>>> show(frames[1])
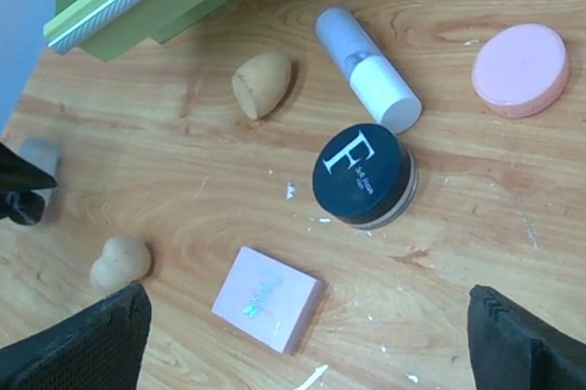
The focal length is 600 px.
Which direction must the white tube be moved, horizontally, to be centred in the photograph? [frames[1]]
Left.
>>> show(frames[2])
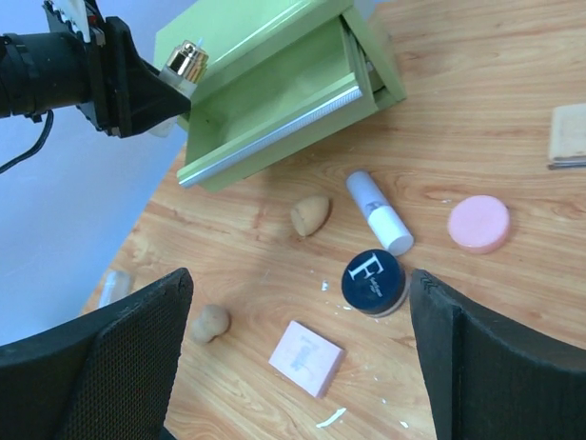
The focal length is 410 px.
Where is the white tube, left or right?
Right.
